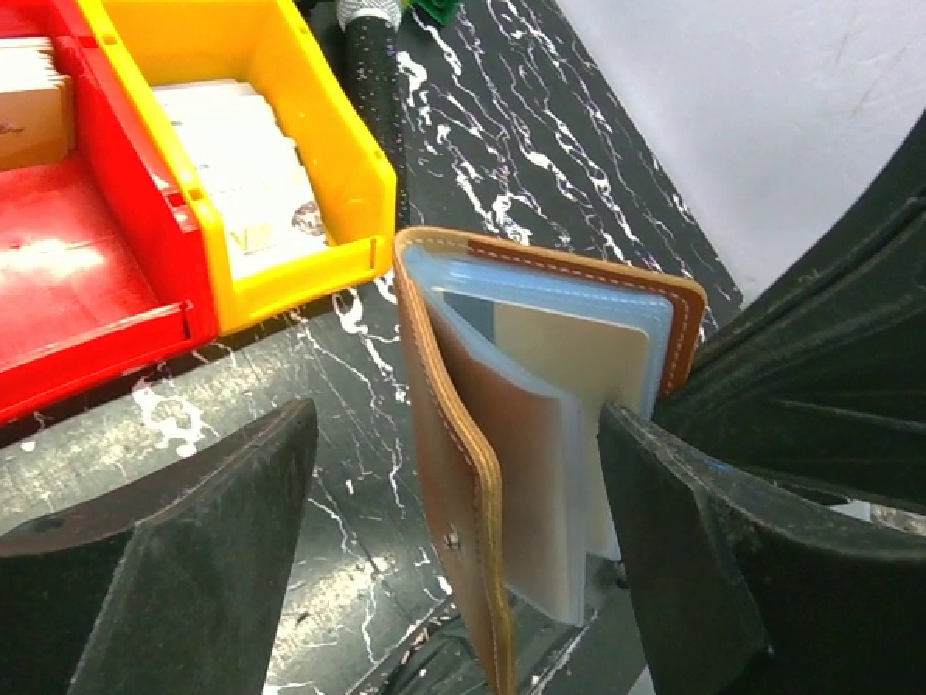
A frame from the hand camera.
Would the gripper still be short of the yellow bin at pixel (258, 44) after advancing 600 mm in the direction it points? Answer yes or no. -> No.
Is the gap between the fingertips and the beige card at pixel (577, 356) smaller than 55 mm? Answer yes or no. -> Yes.
